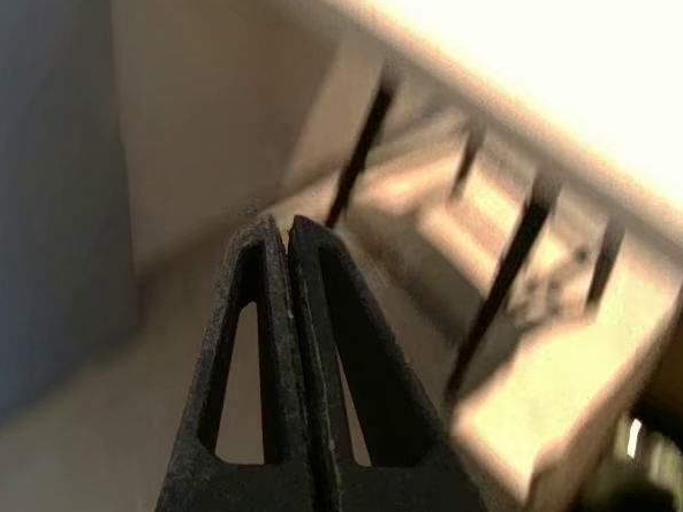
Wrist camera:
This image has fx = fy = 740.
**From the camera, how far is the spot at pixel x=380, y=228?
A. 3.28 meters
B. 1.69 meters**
B. 1.69 meters

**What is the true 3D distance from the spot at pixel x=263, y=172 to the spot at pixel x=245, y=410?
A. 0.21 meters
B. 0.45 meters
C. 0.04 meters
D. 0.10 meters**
B. 0.45 meters

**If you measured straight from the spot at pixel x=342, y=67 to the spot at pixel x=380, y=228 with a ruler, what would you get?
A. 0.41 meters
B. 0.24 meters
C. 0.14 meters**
A. 0.41 meters

